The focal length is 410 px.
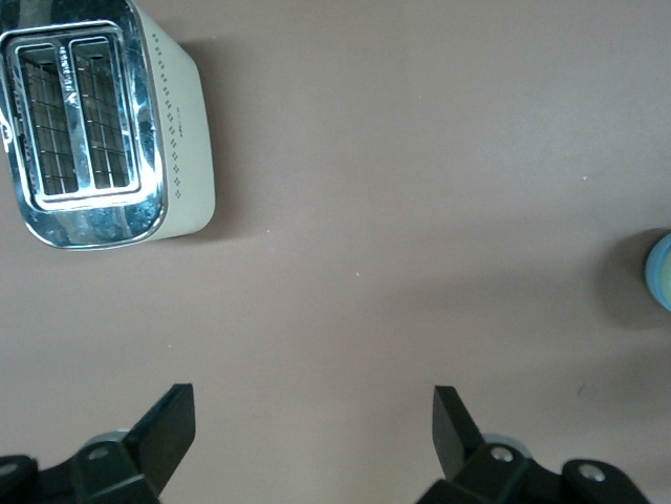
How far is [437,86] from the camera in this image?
21.52 inches

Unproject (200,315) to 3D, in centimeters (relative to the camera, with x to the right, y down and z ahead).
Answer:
(-20.1, 8.6, 59.1)

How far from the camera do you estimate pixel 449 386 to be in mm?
154

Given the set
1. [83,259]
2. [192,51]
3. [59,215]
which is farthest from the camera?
[83,259]

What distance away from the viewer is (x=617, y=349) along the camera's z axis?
0.58m

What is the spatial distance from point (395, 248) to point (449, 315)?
12.4 centimetres

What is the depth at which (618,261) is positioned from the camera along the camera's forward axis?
0.57m

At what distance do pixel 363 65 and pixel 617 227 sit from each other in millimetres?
416

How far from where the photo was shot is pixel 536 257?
0.57m

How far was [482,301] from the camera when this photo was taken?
0.58 meters

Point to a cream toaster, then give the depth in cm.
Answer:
[100, 125], 41.5 cm

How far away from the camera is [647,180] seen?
0.55m

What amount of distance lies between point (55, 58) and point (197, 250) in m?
0.27

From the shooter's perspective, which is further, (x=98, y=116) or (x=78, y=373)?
(x=78, y=373)

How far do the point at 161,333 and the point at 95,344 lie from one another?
10.3cm

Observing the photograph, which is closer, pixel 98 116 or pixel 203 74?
pixel 98 116

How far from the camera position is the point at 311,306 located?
23.06 inches

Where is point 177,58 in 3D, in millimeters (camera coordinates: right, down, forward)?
(-186, -228, 465)
